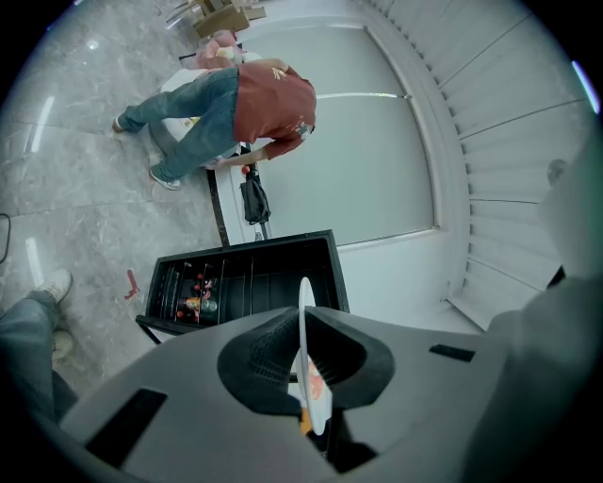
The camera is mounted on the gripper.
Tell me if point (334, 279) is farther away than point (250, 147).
No

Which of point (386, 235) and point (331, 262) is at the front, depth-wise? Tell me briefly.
Of point (331, 262) and point (386, 235), the one nearer the lens is point (331, 262).

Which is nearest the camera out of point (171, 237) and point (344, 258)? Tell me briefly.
Of the two, point (171, 237) and point (344, 258), the one nearest the camera is point (171, 237).

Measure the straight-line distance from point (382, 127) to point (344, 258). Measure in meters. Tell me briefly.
The vector from point (382, 127) to point (344, 258) has a length of 1.55m.

